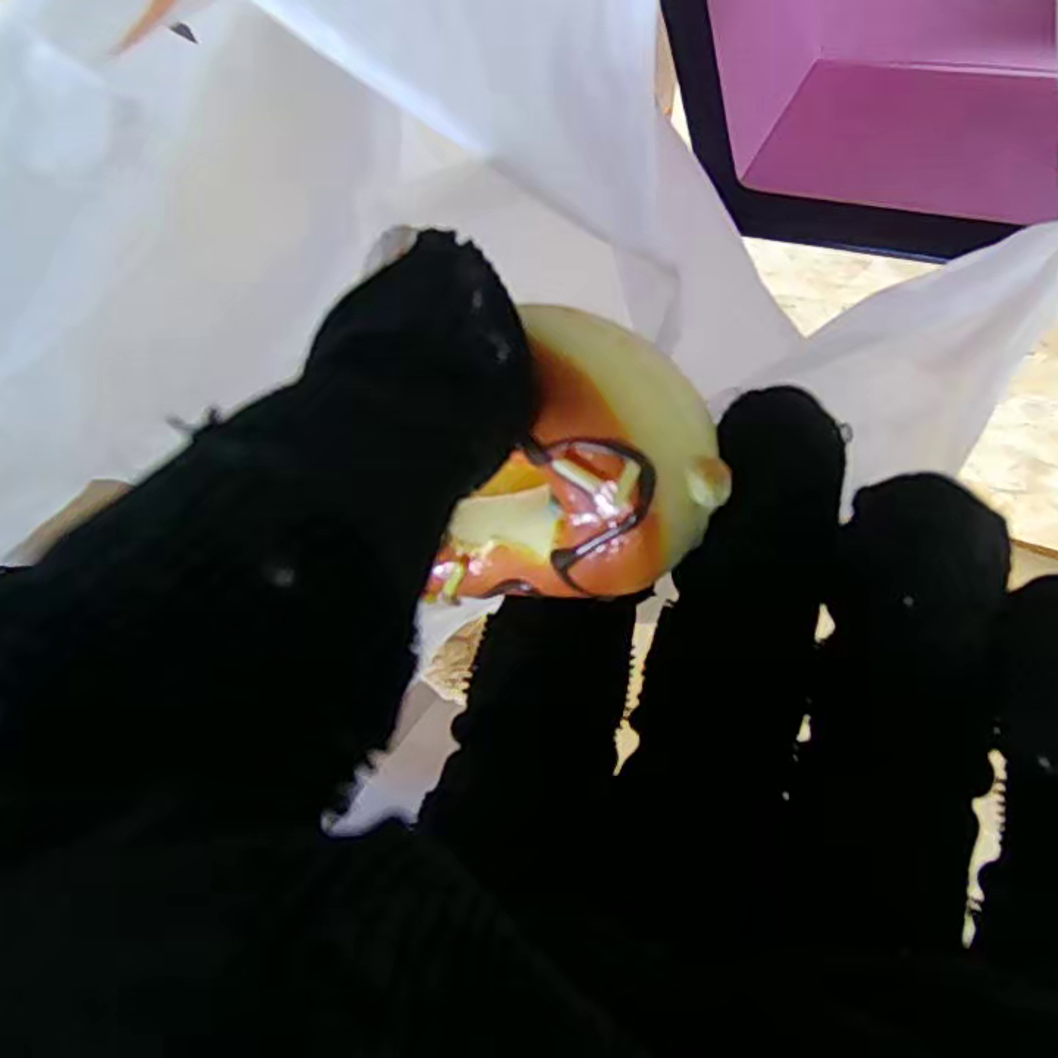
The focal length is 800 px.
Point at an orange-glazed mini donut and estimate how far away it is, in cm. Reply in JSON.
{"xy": [579, 523], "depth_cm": 10.2}
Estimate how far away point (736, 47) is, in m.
0.198
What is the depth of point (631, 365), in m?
0.101
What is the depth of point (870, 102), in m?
0.227
